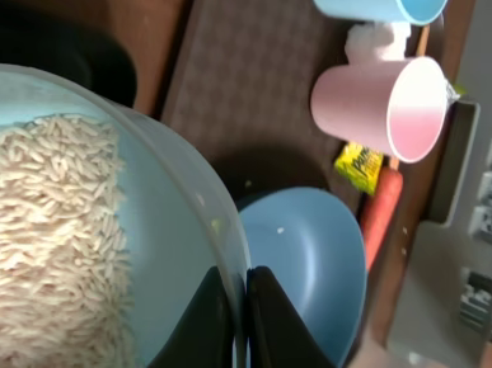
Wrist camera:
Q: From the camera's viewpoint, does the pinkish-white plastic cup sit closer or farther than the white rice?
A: farther
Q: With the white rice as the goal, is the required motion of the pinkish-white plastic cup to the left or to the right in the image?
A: left
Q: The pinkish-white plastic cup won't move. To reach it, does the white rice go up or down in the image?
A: up
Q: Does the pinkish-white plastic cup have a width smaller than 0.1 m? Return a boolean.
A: true
